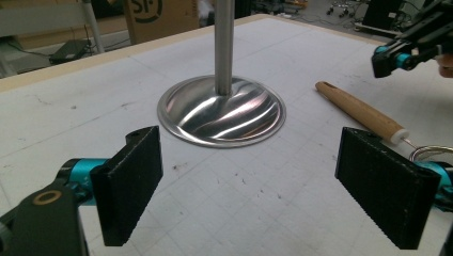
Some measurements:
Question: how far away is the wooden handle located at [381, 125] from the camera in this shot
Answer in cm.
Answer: 23.3

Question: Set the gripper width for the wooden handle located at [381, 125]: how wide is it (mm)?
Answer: 19

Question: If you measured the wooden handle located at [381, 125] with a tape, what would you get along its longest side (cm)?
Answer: 12.0

